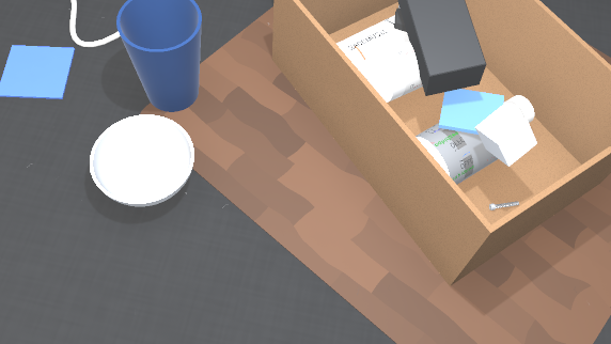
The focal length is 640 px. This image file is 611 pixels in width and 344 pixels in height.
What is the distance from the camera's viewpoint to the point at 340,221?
0.606 m

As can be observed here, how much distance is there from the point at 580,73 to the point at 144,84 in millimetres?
410

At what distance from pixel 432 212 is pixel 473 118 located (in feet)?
0.353

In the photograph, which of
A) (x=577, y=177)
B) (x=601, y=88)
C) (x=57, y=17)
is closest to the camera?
(x=577, y=177)

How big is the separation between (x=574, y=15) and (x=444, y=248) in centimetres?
37.7

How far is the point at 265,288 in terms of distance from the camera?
572mm

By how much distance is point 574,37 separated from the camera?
22.67 inches

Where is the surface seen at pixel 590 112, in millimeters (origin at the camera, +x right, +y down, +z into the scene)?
(268, -56, 604)

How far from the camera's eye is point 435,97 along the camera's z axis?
0.678 metres

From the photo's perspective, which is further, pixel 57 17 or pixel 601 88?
pixel 57 17

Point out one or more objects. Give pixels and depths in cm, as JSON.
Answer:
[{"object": "tile", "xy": [36, 72], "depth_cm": 66.5}, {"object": "block", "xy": [506, 135], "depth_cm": 53.2}, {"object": "box", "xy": [440, 30], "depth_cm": 56.3}]

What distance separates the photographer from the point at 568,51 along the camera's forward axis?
58.9 centimetres

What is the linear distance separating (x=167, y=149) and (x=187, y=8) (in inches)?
5.35

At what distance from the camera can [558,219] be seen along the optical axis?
621 millimetres

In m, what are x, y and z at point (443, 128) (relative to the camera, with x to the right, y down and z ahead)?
(0.128, -0.040, 0.594)

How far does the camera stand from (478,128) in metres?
0.552

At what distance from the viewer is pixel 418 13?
1.872ft

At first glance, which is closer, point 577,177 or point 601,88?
point 577,177
